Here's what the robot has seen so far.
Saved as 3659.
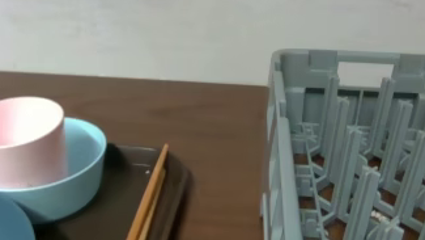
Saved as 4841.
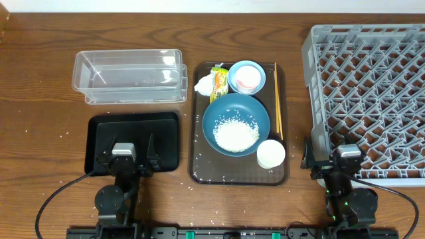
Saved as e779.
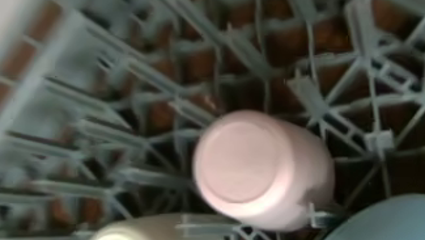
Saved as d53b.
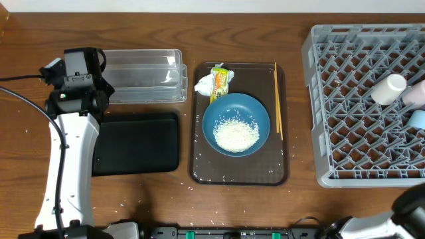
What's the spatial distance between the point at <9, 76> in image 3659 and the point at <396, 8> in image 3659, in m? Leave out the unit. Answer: 0.555
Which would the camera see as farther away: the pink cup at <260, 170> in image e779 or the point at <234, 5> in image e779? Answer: point at <234, 5> in image e779
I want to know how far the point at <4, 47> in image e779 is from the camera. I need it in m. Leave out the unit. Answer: 0.345
